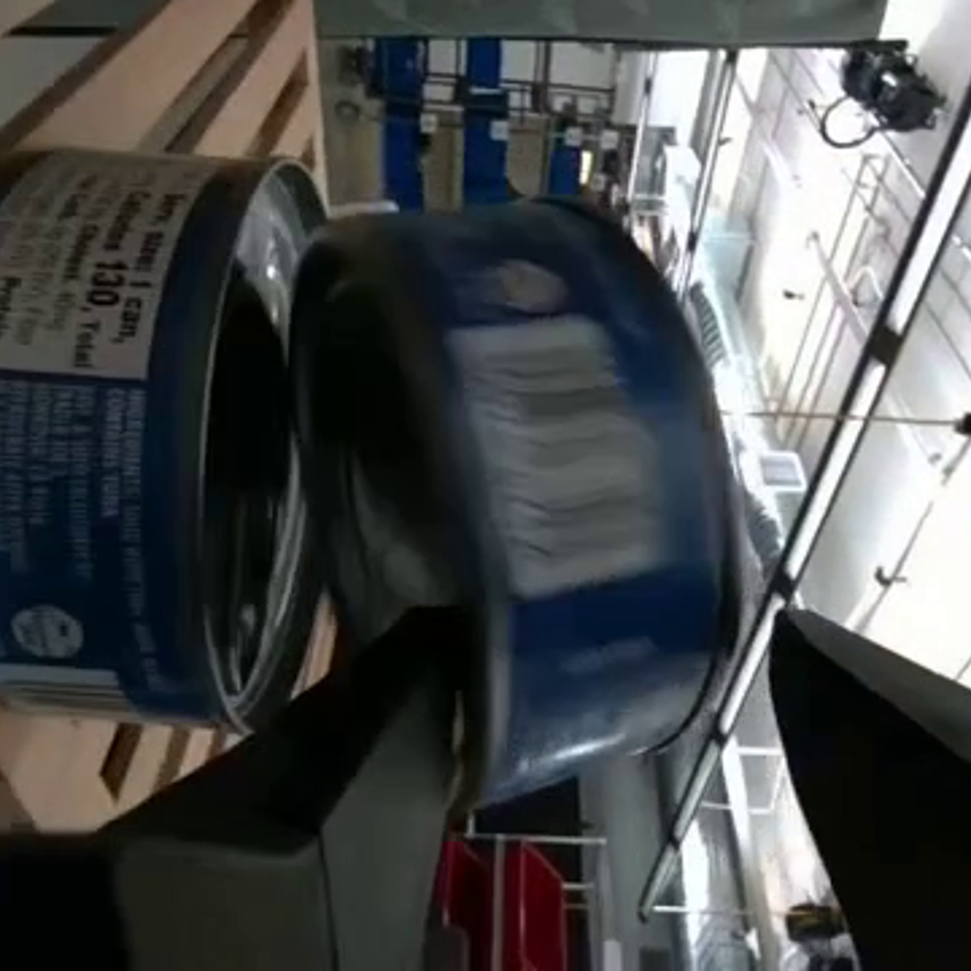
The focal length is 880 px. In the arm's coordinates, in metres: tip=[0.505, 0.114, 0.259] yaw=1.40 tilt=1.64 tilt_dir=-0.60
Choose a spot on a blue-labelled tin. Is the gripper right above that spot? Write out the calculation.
Blue-labelled tin: at (556, 486)
Spot straight below the gripper: (194, 602)
Offset right in the picture ≈ 0.018 m
Offset up in the picture ≈ -0.008 m (measured in the arm's xy plane; from this camera angle, the point appears above the landing spot)
Picture right, in the arm's axes = (cos(yaw), sin(yaw)) = (cos(1.40), sin(1.40)) = (0.170, 0.985)
Picture up, in the arm's axes = (-sin(yaw), cos(yaw)) = (-0.985, 0.170)
Move = offset right × picture right + offset up × picture up = 0.018 × (0.170, 0.985) + (-0.008) × (-0.985, 0.170) = (0.011, 0.016) m
New position = tip + move = (0.505, 0.114) + (0.011, 0.016) = (0.516, 0.130) m
Distance to move = √(0.011² + 0.016²) = 0.019 m
Lined up (within 0.02 m)? 0.019 < 0.02, so yes
